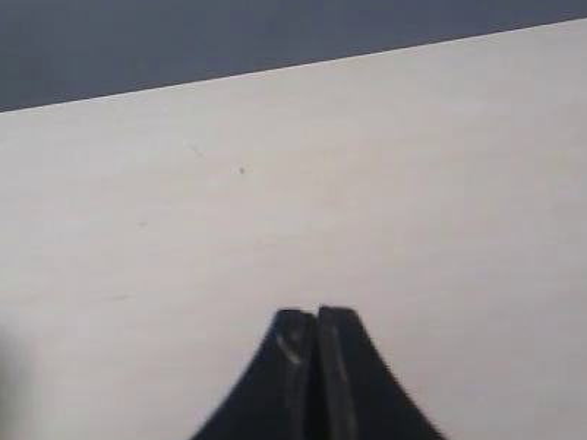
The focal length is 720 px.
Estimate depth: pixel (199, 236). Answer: Seen from the camera, pixel (199, 236) lies at a depth of 0.44 meters.
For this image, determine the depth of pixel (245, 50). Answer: The camera sees pixel (245, 50) at a depth of 0.91 meters.
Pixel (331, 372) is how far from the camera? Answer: The camera depth at pixel (331, 372) is 0.10 meters.
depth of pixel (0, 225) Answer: From the lens, pixel (0, 225) is about 0.49 meters away.
